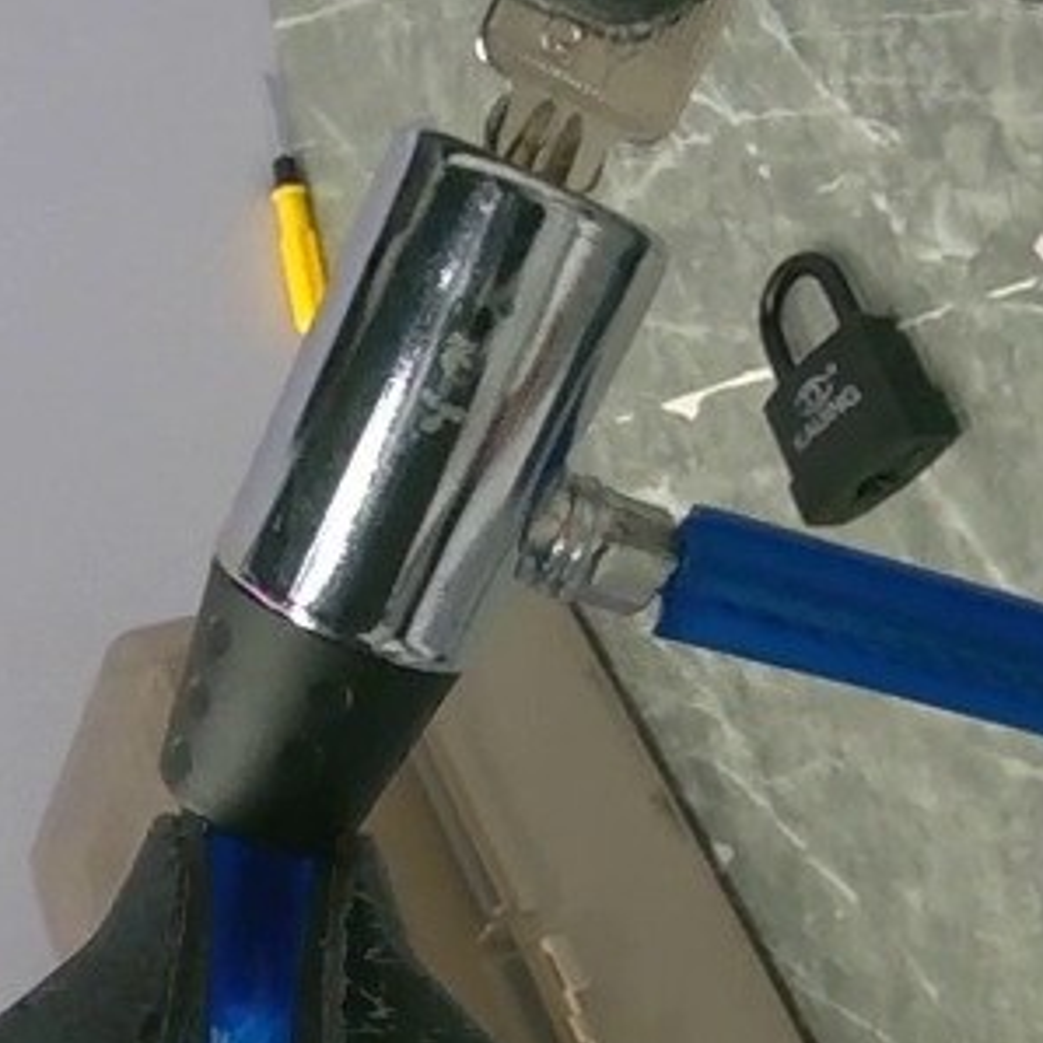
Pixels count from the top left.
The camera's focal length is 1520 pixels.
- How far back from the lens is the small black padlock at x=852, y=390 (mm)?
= 485
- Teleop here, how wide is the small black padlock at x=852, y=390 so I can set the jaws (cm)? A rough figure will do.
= 5
